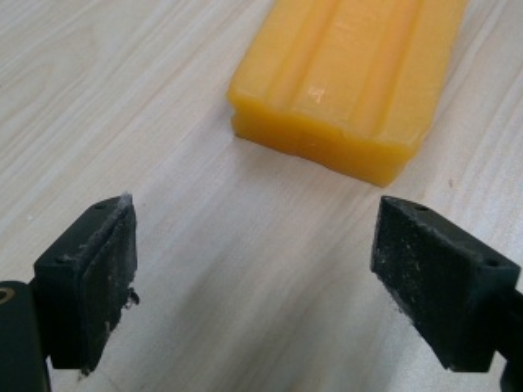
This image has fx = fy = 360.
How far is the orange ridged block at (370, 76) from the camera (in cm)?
12.7
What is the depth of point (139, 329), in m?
0.129
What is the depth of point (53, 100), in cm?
17.4
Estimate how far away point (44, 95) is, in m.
0.176
